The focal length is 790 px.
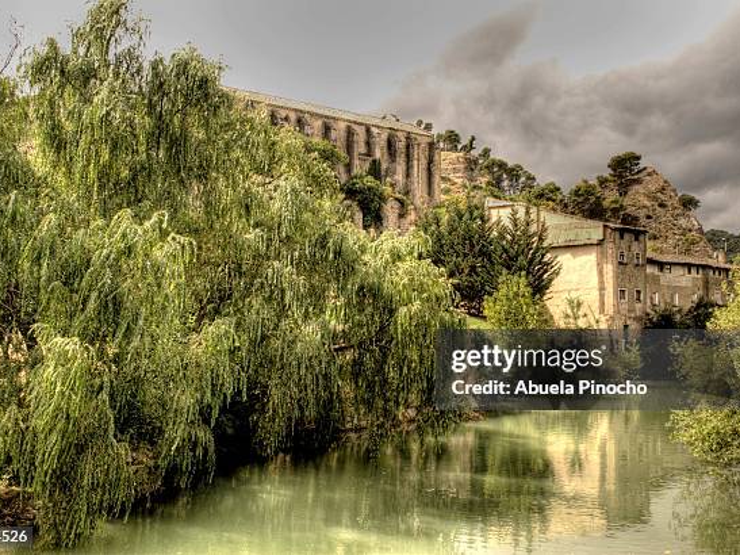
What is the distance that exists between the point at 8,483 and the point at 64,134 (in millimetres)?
6944

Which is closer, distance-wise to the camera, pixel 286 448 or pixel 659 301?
pixel 286 448

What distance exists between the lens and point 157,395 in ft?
46.5

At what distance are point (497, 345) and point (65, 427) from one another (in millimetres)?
26284

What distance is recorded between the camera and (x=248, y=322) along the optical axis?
1635 centimetres

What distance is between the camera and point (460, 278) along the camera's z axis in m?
48.2

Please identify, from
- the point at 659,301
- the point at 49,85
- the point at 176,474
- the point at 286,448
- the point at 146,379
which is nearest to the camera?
the point at 146,379

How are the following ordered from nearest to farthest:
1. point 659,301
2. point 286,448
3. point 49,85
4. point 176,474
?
point 49,85
point 176,474
point 286,448
point 659,301

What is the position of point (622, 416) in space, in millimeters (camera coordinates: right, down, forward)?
(12341, 6766, 38734)

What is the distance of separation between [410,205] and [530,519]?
6138 cm

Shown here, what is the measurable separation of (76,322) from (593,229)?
48.8m

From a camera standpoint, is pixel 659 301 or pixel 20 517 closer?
pixel 20 517

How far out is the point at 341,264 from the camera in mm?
18509

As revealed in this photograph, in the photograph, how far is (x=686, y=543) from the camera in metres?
15.5

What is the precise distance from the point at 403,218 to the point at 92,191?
60977 mm

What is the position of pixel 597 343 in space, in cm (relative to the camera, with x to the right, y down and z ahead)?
(1502, 434, 5245)

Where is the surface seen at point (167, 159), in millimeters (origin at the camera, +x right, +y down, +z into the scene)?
(-4393, -2563, 17077)

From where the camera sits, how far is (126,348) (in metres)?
13.1

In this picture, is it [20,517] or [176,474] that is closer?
[20,517]

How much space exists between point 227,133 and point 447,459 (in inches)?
484

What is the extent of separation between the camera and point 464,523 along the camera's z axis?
16.6m

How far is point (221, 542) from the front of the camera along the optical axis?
1495cm

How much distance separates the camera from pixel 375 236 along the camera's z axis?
24.9 metres
